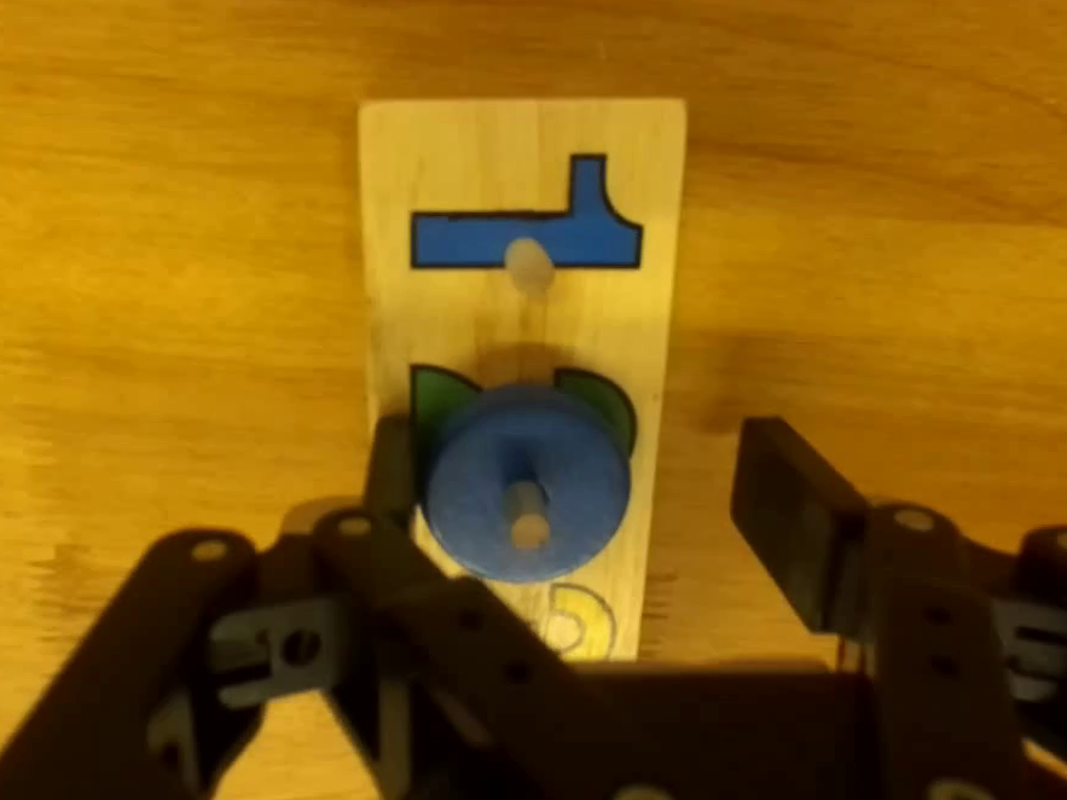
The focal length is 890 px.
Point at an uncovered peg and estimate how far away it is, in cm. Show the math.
Position in the image: (529, 262)
Edges: (515, 239), (543, 295)
Size in pixels = sqrt((543 - 515)^2 + (295 - 239)^2) = 63 px
Real size: about 1.2 cm
Depth = focal length * real size / size in pixels = 890 * 1.2 / 63 = 17.0 cm
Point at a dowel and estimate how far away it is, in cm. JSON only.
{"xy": [529, 522], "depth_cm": 15.1}
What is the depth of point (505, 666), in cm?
8.6
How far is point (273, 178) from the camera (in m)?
0.160
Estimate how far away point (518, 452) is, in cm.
15.6
